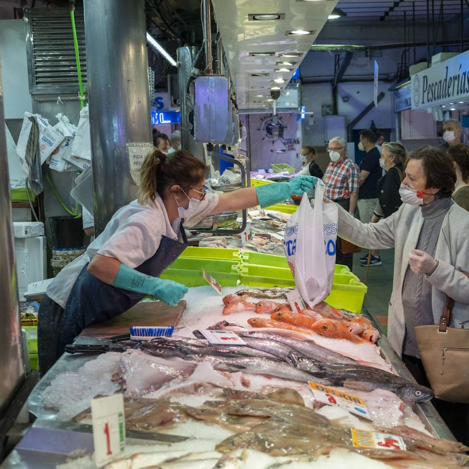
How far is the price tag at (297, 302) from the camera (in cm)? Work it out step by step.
Edge pixels: (290, 291), (301, 312)
True span across the view ~ 13.2 cm
Span in the image = sqrt((301 - 290)**2 + (312 - 291)**2) = 24 px
Focal length ~ 650 px
Distance from the camera = focal length * true span / span in the image = 650 * 13.2 / 24 = 357.5 cm
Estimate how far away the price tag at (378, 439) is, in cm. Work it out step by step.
Edge pixels: (351, 437), (405, 444)
True span across the view ~ 16.4 cm
Span in the image = sqrt((405 - 351)**2 + (444 - 437)**2) = 54 px
Distance from the camera = focal length * true span / span in the image = 650 * 16.4 / 54 = 197.4 cm
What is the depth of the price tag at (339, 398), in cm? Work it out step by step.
Edge pixels: (307, 382), (372, 419)
True span across the view ~ 26.9 cm
Span in the image = sqrt((372 - 307)**2 + (419 - 382)**2) = 75 px
Distance from the camera = focal length * true span / span in the image = 650 * 26.9 / 75 = 233.1 cm
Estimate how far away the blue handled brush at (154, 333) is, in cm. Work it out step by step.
Edge pixels: (129, 333), (173, 333)
True span across the view ~ 20.0 cm
Span in the image = 173 - 129 = 44 px
Distance from the camera = focal length * true span / span in the image = 650 * 20.0 / 44 = 295.5 cm
